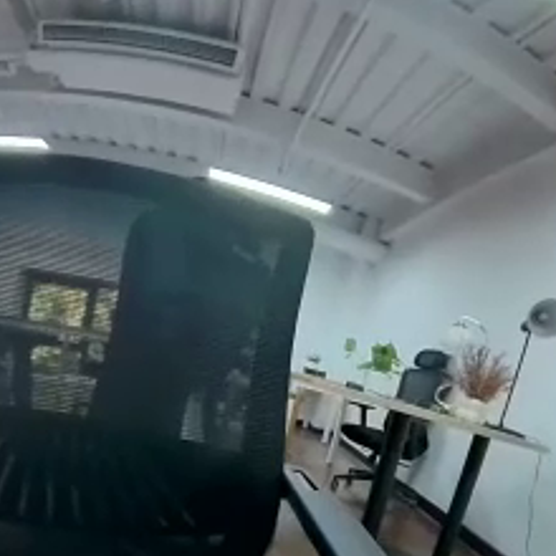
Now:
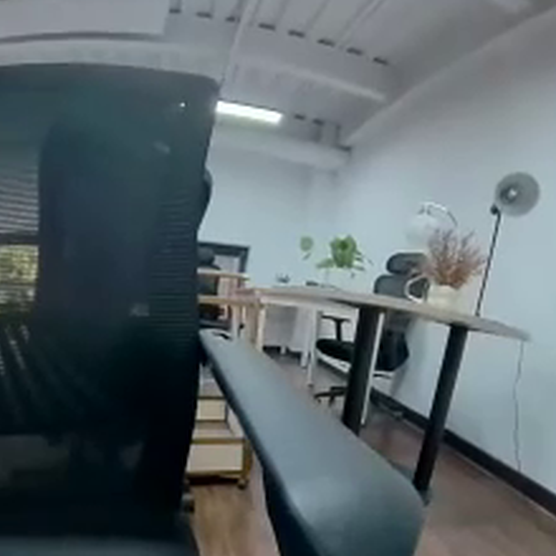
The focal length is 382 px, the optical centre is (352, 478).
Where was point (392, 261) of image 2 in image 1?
[421, 357]
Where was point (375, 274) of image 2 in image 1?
[404, 369]
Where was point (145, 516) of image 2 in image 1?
out of view
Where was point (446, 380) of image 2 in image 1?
[465, 482]
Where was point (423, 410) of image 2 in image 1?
[440, 504]
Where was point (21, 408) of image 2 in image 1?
[105, 512]
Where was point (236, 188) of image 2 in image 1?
hidden
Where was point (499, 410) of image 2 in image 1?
[513, 509]
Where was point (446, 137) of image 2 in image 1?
[481, 244]
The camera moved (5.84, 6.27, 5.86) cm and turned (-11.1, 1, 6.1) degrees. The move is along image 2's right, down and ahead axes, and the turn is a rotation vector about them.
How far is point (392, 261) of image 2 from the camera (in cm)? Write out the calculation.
Same point in image 1: (421, 357)
Lens distortion: too large to triangulate
Depth ~ 260.3 cm
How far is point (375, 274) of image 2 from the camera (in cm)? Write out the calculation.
Same point in image 1: (404, 369)
Lens distortion: too large to triangulate
Depth ~ 308.5 cm
